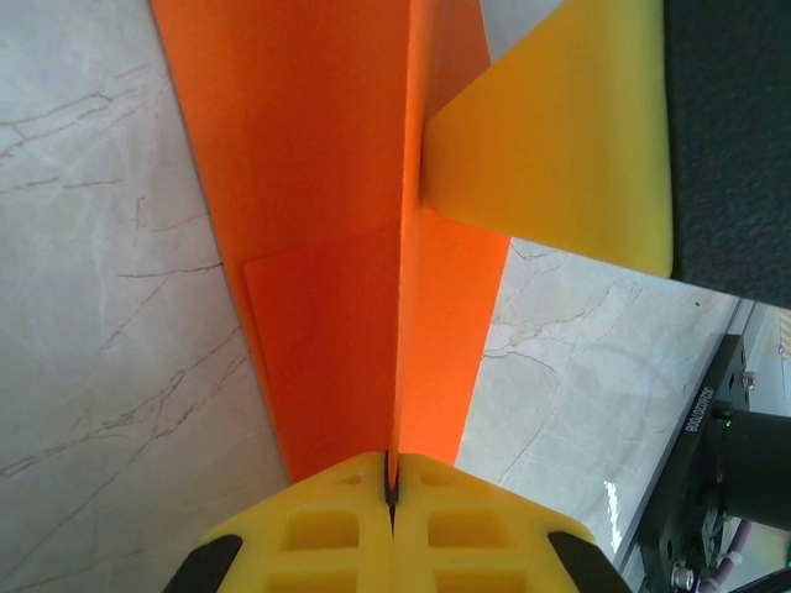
Operator: Is the gripper going to be short of the orange sheet @ (363, 293) even after moving 0.041 m in the direction it points?
Robot: No
Operator: In the wrist camera, up or down from the end effector centerline, how far is the orange sheet @ (363, 293)? Round it.
Robot: 0.03 m up.
